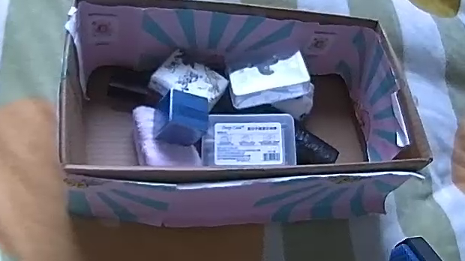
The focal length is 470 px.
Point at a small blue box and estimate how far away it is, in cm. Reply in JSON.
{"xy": [180, 111], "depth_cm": 39.8}
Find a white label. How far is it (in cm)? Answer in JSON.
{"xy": [238, 141], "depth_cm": 42.5}
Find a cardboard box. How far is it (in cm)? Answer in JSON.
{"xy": [364, 114], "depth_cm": 48.7}
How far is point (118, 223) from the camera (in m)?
0.402
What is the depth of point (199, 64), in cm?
45.8
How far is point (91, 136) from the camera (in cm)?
43.4
